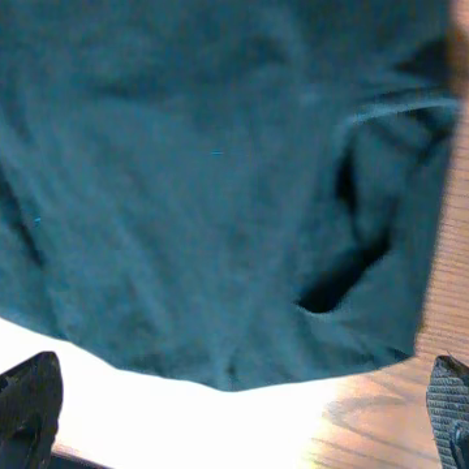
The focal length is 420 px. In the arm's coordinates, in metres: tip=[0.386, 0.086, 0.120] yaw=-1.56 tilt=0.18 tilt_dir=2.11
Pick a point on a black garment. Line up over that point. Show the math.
Black garment: pixel (140, 171)
Spot straight below the gripper: (289, 172)
Gap right in the image ≈ -0.079 m
Gap up in the image ≈ -0.006 m
Image right, in the arm's axes = (cos(yaw), sin(yaw)) = (cos(-1.56), sin(-1.56)) = (0.011, -1.000)
Image up, in the arm's axes = (-sin(yaw), cos(yaw)) = (1.000, 0.011)
Move = gap right × image right + gap up × image up = -0.079 × (0.011, -1.000) + (-0.006) × (1.000, 0.011) = (-0.007, 0.079) m
Goal = tip + move = (0.386, 0.086) + (-0.007, 0.079) = (0.379, 0.165) m
Distance to move = √((-0.007)² + 0.079²) = 0.079 m
Already lined up (within 0.02 m)? 0.079 ≥ 0.02, so no
